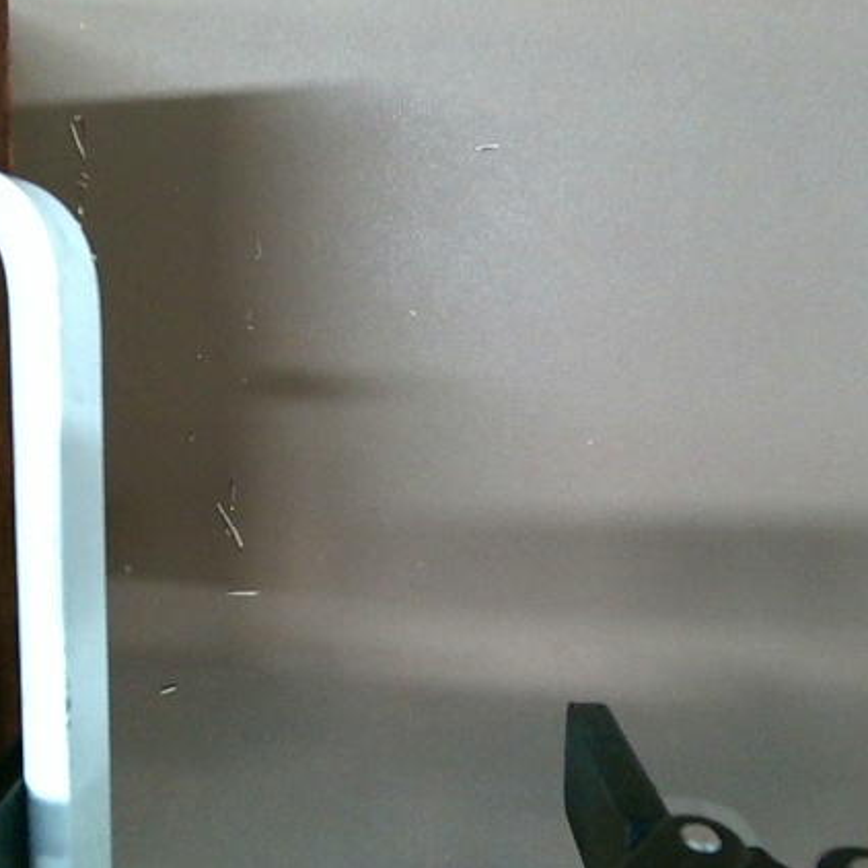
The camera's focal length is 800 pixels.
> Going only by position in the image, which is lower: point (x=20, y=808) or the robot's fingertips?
In the image, point (x=20, y=808) appears lower than the robot's fingertips.
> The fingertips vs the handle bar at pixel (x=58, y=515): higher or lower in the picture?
In the picture, the fingertips appear lower than the handle bar at pixel (x=58, y=515).
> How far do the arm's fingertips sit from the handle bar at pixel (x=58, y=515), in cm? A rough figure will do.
It measures 8 cm.
